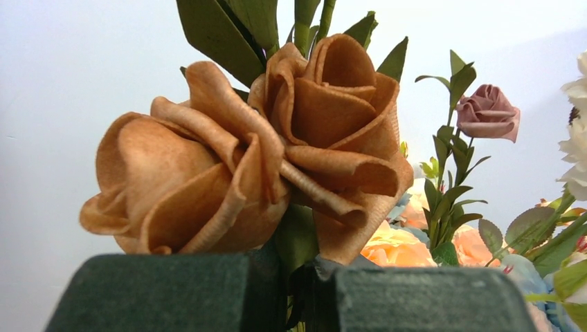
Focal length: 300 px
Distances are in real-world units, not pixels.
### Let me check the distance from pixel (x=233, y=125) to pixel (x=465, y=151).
Straight line: 9.9 in.

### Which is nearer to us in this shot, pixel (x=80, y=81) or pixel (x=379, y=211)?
Pixel (x=379, y=211) is nearer.

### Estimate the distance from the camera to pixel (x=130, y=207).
Estimated at 2.4 in.

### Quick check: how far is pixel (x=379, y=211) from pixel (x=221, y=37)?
Straight line: 2.6 in.

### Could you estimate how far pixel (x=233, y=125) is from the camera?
It's about 2.7 in away.

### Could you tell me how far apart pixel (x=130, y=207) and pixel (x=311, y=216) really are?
About 1.7 in, straight-line.

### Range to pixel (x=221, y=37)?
3.4 in, roughly.

